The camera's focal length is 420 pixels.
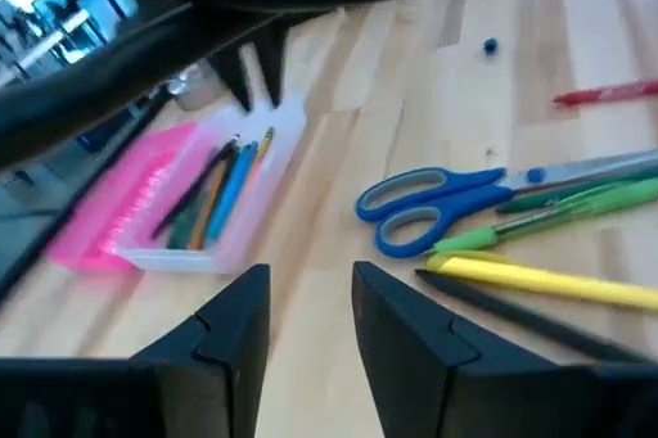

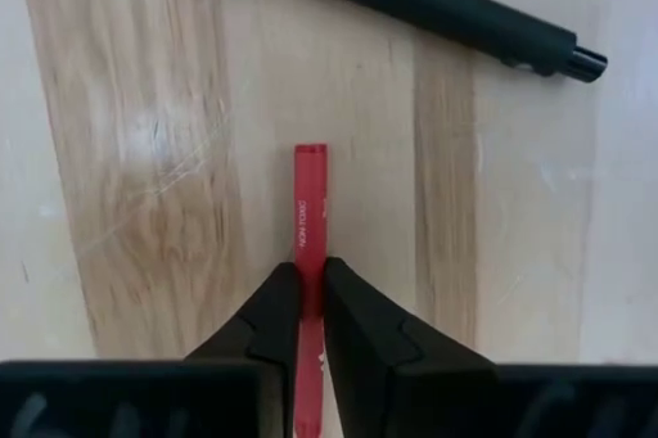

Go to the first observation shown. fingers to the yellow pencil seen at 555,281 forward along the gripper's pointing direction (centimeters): 8.8
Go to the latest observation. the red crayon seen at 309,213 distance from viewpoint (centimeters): 9.1
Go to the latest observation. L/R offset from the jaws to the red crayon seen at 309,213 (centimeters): 0.3 left
